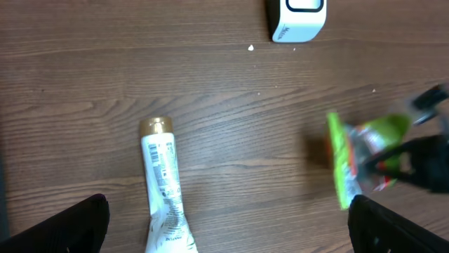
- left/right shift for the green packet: Right: 0.207 metres.
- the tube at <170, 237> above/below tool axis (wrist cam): Down: 0.195 metres.
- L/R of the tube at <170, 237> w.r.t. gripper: Left.
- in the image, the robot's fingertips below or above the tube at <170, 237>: Above.
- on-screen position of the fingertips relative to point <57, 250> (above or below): Above.
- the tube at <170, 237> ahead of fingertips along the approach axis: 0.137 metres.
